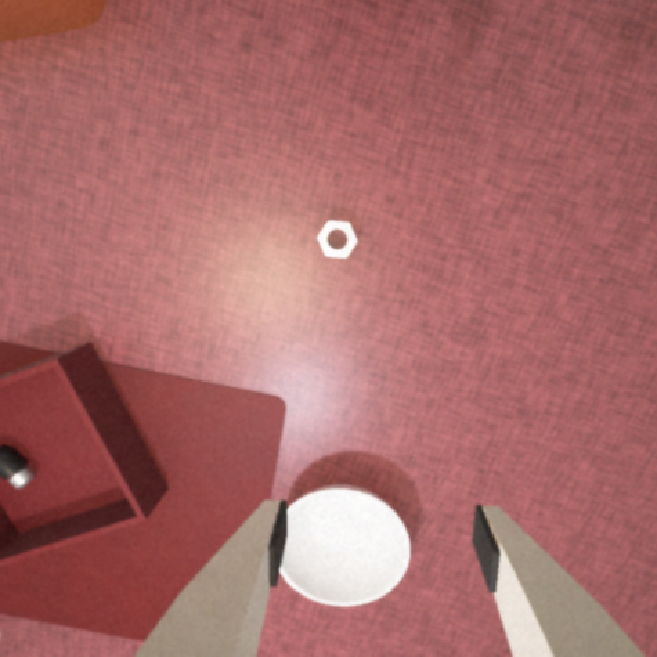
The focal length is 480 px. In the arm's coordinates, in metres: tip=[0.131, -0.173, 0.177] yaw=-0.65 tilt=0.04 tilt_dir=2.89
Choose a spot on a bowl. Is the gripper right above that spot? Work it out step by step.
Bowl: at (343, 545)
Where the gripper would land: (379, 332)
Error right in the picture ≈ -0.025 m
Error up in the picture ≈ -0.202 m
Picture right, in the arm's axes = (cos(yaw), sin(yaw)) = (cos(-0.65), sin(-0.65)) = (0.796, -0.605)
Picture up, in the arm's axes = (-sin(yaw), cos(yaw)) = (0.605, 0.796)
Move = error right × picture right + error up × picture up = -0.025 × (0.796, -0.605) + (-0.202) × (0.605, 0.796) = (-0.142, -0.146) m
New position = tip + move = (0.131, -0.173) + (-0.142, -0.146) = (-0.011, -0.319) m
Distance to move = √((-0.142)² + (-0.146)²) = 0.204 m
Lined up (within 0.02 m)? 0.204 ≥ 0.02, so no
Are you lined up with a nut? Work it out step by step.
Nut: at (329, 246)
Where the gripper would land: (379, 332)
Error right in the picture ≈ -0.040 m
Error up in the picture ≈ 0.069 m
Picture right, in the arm's axes = (cos(yaw), sin(yaw)) = (cos(-0.65), sin(-0.65)) = (0.796, -0.605)
Picture up, in the arm's axes = (-sin(yaw), cos(yaw)) = (0.605, 0.796)
Move = error right × picture right + error up × picture up = -0.040 × (0.796, -0.605) + 0.069 × (0.605, 0.796) = (0.010, 0.079) m
New position = tip + move = (0.131, -0.173) + (0.010, 0.079) = (0.141, -0.094) m
Distance to move = √(0.010² + 0.079²) = 0.080 m
Lined up (within 0.02 m)? 0.080 ≥ 0.02, so no
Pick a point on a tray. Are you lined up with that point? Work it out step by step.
Tray: at (50, 447)
Where the gripper would land: (379, 332)
Error right in the picture ≈ -0.285 m
Error up in the picture ≈ -0.115 m
Picture right, in the arm's axes = (cos(yaw), sin(yaw)) = (cos(-0.65), sin(-0.65)) = (0.796, -0.605)
Picture up, in the arm's axes = (-sin(yaw), cos(yaw)) = (0.605, 0.796)
Move = error right × picture right + error up × picture up = -0.285 × (0.796, -0.605) + (-0.115) × (0.605, 0.796) = (-0.296, 0.081) m
New position = tip + move = (0.131, -0.173) + (-0.296, 0.081) = (-0.165, -0.092) m
Distance to move = √((-0.296)² + 0.081²) = 0.307 m
Lined up (within 0.02 m)? 0.307 ≥ 0.02, so no
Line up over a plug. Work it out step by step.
Plug: at (11, 465)
Where the gripper would land: (379, 332)
Error right in the picture ≈ -0.307 m
Error up in the picture ≈ -0.123 m
Picture right, in the arm's axes = (cos(yaw), sin(yaw)) = (cos(-0.65), sin(-0.65)) = (0.796, -0.605)
Picture up, in the arm's axes = (-sin(yaw), cos(yaw)) = (0.605, 0.796)
Move = error right × picture right + error up × picture up = -0.307 × (0.796, -0.605) + (-0.123) × (0.605, 0.796) = (-0.319, 0.088) m
New position = tip + move = (0.131, -0.173) + (-0.319, 0.088) = (-0.188, -0.085) m
Distance to move = √((-0.319)² + 0.088²) = 0.331 m
Lined up to begin with (within 0.02 m)? 0.331 ≥ 0.02, so no
